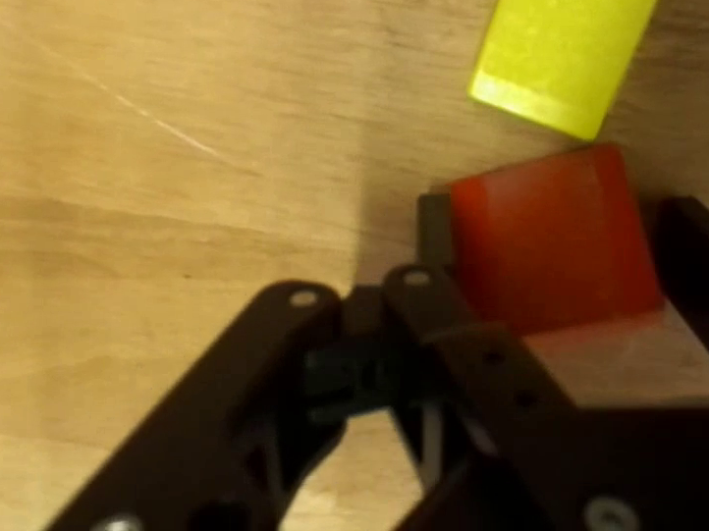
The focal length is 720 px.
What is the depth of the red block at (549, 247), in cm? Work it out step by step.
Physical size ≈ 3.7 cm
Edges: (527, 163), (570, 327)
Size in pixels = √((570 − 527)² + (327 − 163)²) = 170 px
Distance = focal length × physical size / size in pixels = 720 × 3.7 / 170 = 15.7 cm
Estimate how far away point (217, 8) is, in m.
0.17
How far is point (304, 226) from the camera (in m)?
0.18
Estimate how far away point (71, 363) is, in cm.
20.7
